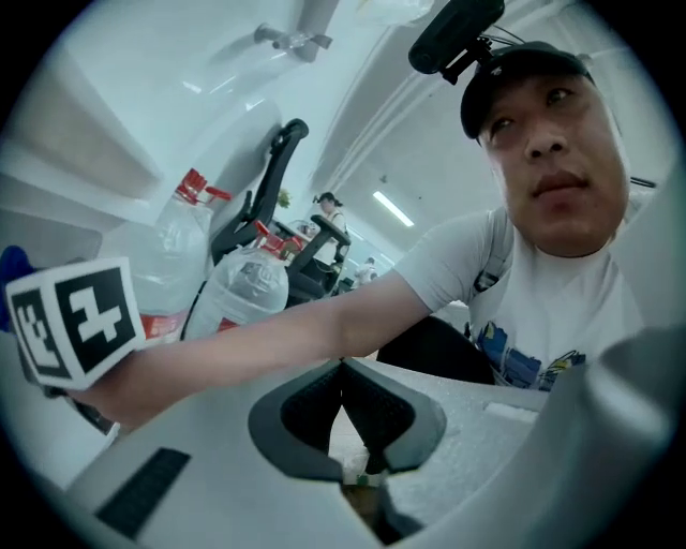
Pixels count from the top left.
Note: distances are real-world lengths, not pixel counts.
The spot at column 267, row 189 and the spot at column 354, row 164 are 2.94 m apart.
Between the spot at column 331, row 163 and the spot at column 273, row 254, the nearer to the camera turns out to be the spot at column 273, row 254.
Comparing the spot at column 354, row 164 with the spot at column 267, row 189, the nearer to the camera is the spot at column 267, row 189.
Seen from the camera, the spot at column 459, row 160 lies at a depth of 1.95 m.
